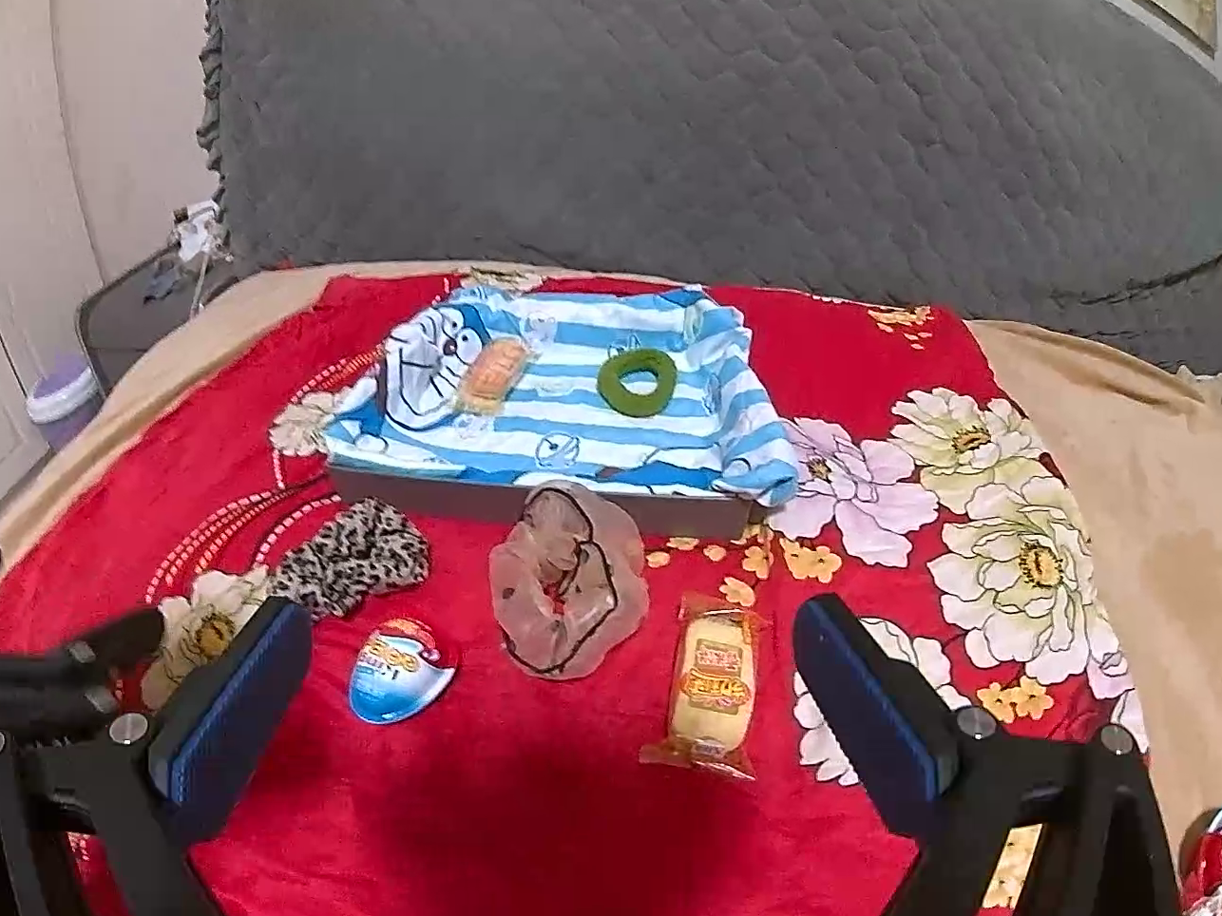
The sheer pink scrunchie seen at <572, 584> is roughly 3.3 inches across.
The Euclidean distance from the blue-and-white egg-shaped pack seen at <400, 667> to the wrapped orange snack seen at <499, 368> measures 11.5 inches.
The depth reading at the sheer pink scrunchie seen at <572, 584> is 12.0 inches.
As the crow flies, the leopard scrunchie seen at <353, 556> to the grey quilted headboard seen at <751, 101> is 27.7 inches.
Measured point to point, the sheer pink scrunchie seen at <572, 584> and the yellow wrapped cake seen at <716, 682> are 3.6 inches apart.
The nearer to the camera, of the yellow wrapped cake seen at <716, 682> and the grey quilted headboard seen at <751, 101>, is the yellow wrapped cake.
